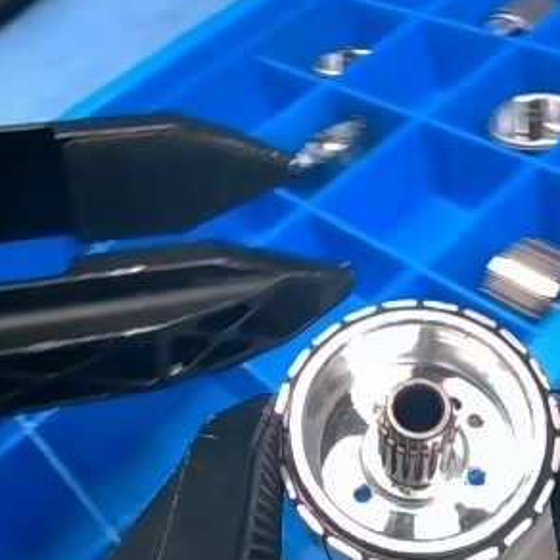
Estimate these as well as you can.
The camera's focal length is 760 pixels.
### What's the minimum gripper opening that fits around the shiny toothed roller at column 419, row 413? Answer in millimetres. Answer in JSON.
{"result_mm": 39}

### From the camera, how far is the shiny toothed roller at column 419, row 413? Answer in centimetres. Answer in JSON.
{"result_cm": 9.9}

